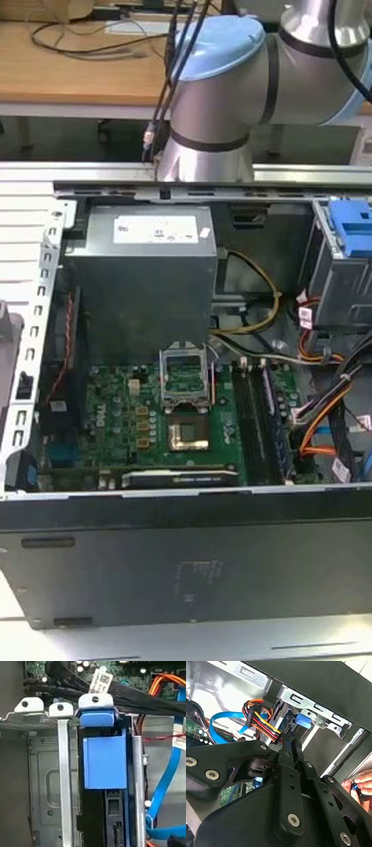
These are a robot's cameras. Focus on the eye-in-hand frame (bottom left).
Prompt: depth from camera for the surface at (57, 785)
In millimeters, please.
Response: 336 mm

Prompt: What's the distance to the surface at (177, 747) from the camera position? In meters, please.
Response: 0.26 m

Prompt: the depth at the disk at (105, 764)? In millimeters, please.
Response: 176 mm

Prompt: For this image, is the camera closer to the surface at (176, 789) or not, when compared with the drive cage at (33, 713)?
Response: No

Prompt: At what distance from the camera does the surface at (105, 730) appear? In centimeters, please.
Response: 18 cm

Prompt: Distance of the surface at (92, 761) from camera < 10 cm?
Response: No

